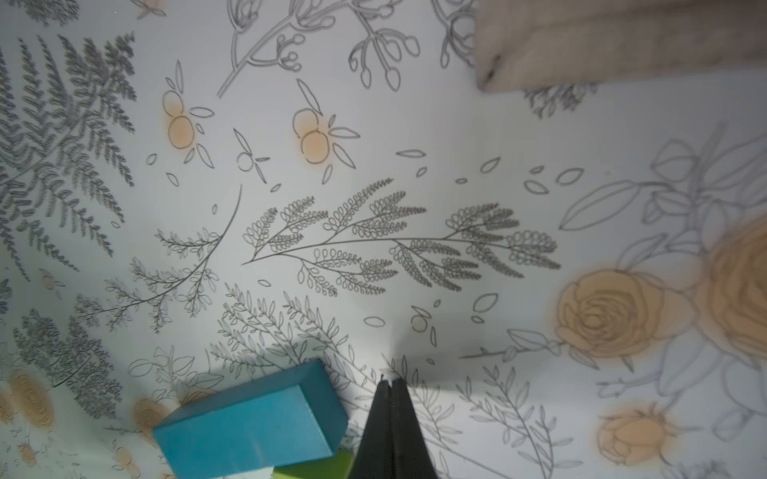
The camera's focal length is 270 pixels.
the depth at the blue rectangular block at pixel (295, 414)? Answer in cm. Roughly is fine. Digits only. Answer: 10
